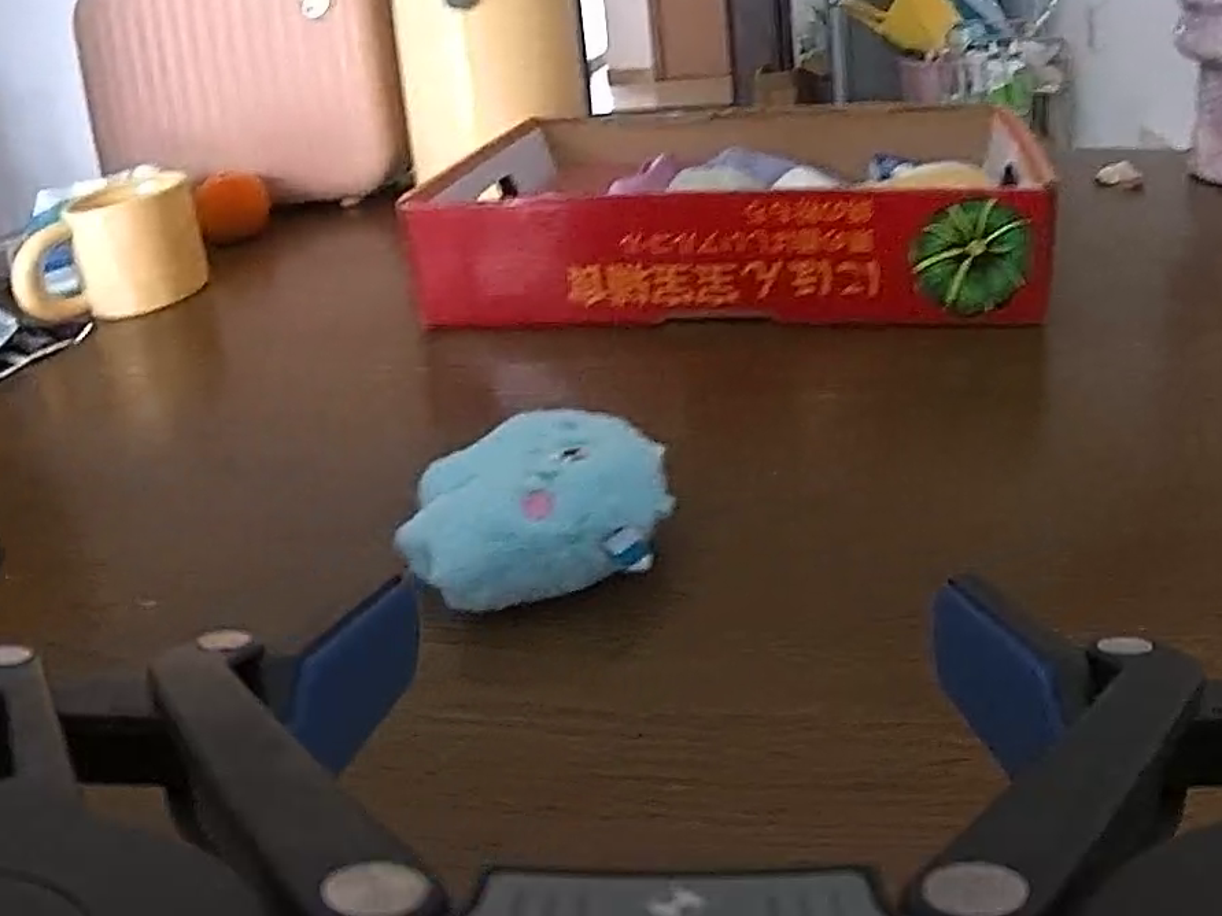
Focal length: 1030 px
If the fluffy blue plush toy started tipping sideways toward the yellow mug, which side of the fluffy blue plush toy, left or right as the camera sees it, would need a brace?
Left
Someone behind the camera is looking at the yellow mug. Which way should they turn their head to see the fluffy blue plush toy, left or right?
Right
Suppose someone insists the fluffy blue plush toy is not farther from the camera than the yellow mug. Are they right or wrong?
Right
